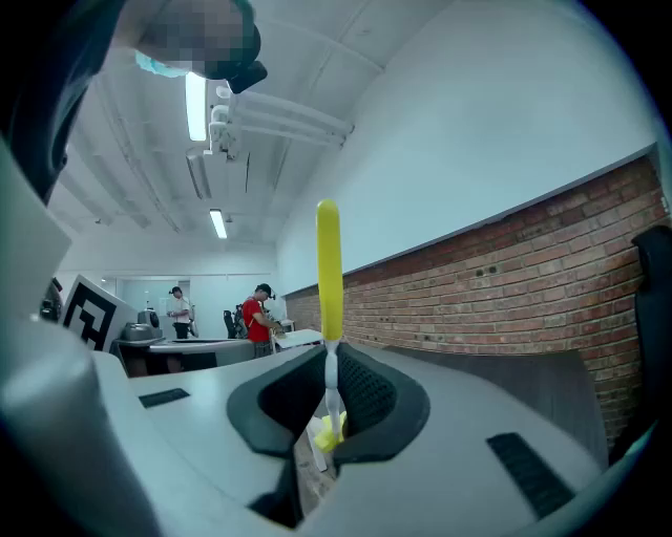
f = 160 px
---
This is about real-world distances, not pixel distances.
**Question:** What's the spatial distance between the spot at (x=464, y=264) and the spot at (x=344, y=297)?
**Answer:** 1.3 m

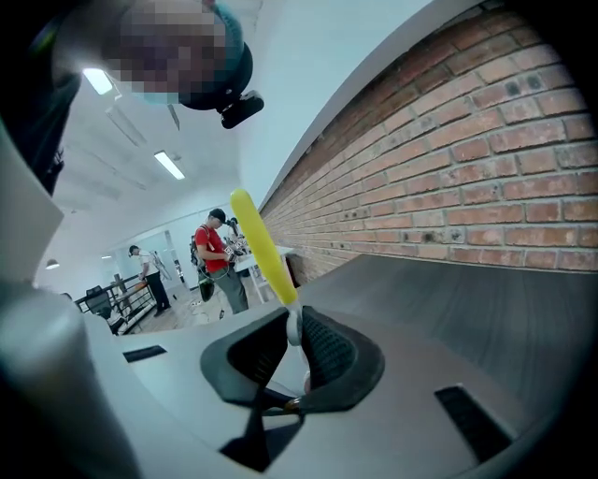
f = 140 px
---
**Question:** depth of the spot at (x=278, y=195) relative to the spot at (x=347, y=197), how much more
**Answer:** 1.0 m

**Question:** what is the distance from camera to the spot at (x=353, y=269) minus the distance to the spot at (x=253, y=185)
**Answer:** -1.6 m

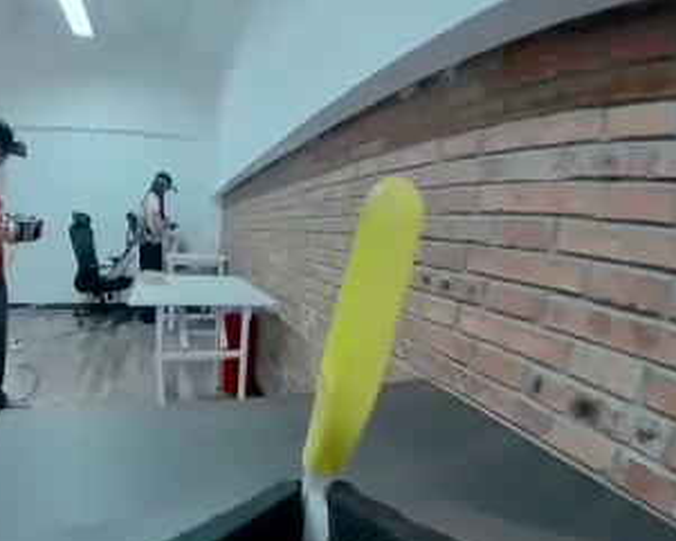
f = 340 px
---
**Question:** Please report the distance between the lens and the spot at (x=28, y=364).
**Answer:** 2.0 m

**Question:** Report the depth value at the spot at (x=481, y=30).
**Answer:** 0.5 m

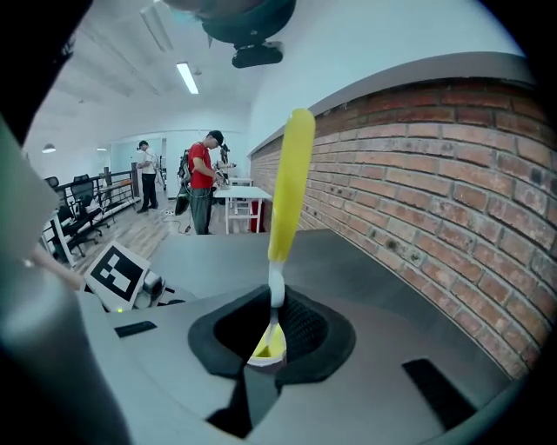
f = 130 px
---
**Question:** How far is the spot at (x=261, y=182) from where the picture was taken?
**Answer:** 2.4 m

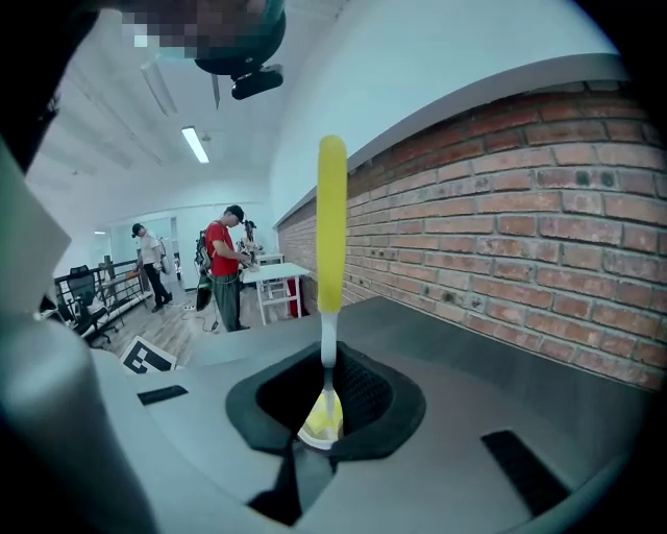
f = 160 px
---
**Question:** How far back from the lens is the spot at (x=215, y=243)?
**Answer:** 1.2 m

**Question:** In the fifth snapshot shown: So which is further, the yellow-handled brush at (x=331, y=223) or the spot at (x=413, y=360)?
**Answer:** the spot at (x=413, y=360)

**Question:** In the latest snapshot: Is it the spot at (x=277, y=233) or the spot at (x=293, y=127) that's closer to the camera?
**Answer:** the spot at (x=293, y=127)

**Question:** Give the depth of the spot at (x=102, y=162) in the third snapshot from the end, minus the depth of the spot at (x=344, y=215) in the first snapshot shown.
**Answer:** 1.8 m

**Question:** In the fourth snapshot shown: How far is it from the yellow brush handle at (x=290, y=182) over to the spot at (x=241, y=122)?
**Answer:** 4.5 m

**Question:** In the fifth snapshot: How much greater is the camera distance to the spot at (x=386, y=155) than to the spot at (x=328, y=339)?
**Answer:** 0.5 m

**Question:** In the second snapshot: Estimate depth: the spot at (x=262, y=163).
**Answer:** 1.4 m

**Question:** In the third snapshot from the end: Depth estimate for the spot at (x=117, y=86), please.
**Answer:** 3.3 m

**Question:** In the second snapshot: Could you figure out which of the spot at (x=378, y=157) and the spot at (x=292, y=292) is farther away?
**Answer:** the spot at (x=378, y=157)

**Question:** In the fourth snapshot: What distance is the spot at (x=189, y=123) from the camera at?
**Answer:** 2.8 m

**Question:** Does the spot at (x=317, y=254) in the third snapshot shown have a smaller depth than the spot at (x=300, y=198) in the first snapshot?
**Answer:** yes

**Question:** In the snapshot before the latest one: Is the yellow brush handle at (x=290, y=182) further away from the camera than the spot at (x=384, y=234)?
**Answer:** no

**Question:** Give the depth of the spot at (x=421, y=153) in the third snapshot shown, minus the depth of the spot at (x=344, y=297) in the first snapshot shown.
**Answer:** -1.0 m

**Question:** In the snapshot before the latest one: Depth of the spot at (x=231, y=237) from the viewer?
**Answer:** 0.5 m

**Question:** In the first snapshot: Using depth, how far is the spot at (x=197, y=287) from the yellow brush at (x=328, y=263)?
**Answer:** 4.9 m

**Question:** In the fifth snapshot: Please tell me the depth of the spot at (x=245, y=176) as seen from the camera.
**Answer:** 3.4 m

